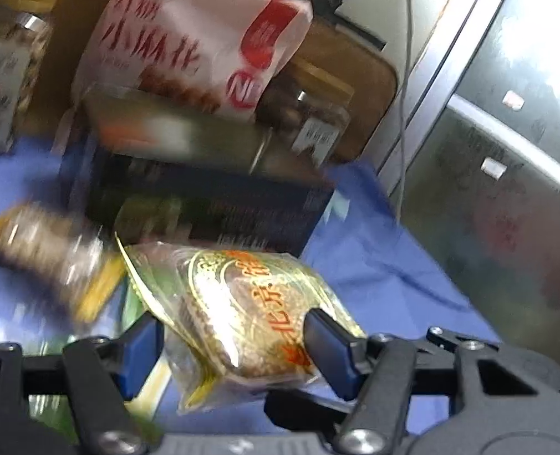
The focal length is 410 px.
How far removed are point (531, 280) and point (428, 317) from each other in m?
0.24

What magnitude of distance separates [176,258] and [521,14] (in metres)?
0.71

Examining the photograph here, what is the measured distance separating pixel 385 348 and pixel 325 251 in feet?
1.11

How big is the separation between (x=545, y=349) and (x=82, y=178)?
645 mm

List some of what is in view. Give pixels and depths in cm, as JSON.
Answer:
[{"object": "gold-wrapped sesame cake packet", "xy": [248, 313], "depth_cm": 15.0}, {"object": "dark box", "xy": [209, 197], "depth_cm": 28.0}]

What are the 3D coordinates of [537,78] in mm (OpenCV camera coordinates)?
(422, -235, 542)

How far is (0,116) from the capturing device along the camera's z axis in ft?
0.89

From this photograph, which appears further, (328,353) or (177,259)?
(177,259)

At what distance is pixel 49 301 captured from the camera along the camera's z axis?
0.20 metres

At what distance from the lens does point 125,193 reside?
0.24 metres

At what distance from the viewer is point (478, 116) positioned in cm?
61.8

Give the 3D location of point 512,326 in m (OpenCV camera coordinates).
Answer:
(0.368, 0.154, 0.564)

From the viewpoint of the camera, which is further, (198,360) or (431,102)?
(431,102)

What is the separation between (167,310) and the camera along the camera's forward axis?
14.9 cm

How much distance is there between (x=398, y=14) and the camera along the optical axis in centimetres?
58.9

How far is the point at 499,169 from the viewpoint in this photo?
593 mm

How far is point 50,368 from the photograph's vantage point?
0.08 metres

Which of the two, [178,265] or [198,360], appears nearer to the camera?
[198,360]
